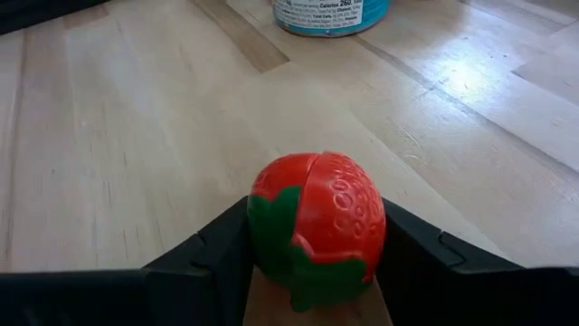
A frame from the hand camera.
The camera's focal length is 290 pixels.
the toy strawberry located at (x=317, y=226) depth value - 2.8 inches.
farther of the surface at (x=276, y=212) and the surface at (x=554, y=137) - The surface at (x=554, y=137).
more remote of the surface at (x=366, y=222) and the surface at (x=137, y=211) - The surface at (x=137, y=211).
